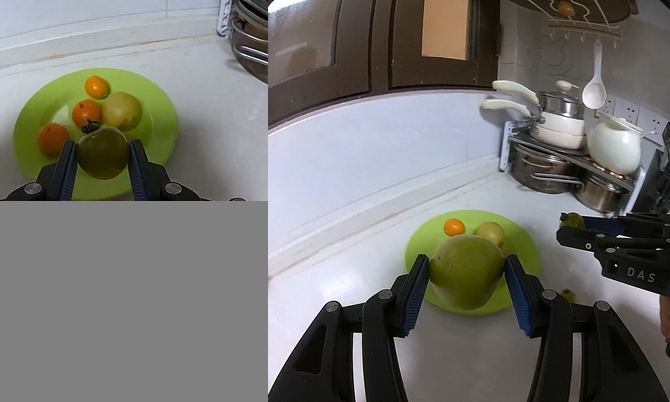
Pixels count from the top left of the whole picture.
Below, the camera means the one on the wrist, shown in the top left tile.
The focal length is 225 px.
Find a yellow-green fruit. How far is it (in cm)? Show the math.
Pixel: (123, 110)
Opposite edges: (102, 104), (141, 117)
Span in pixels = sqrt((141 - 102)^2 + (117 - 104)^2) = 41 px
Real span: about 5.2 cm
Distance from the camera = focal length * real span / span in pixels = 225 * 5.2 / 41 = 28.5 cm
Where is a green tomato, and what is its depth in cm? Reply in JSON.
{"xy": [103, 157], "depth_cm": 10.7}
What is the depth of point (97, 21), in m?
0.431
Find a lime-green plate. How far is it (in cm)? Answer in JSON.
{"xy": [150, 97], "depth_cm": 32.0}
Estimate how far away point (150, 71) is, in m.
0.391
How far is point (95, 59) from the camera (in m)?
0.437
